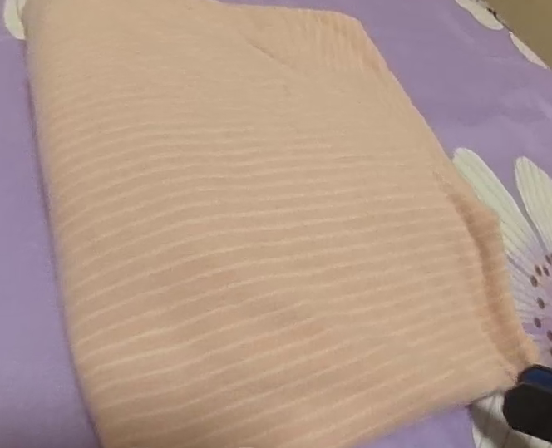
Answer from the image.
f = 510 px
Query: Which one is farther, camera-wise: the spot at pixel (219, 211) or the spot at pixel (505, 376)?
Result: the spot at pixel (505, 376)
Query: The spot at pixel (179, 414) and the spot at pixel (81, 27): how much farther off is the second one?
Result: 7.6 cm
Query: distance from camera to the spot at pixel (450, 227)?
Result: 20.1 cm
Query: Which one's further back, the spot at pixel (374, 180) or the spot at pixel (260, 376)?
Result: the spot at pixel (374, 180)
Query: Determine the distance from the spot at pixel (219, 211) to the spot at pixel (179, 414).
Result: 6.1 cm
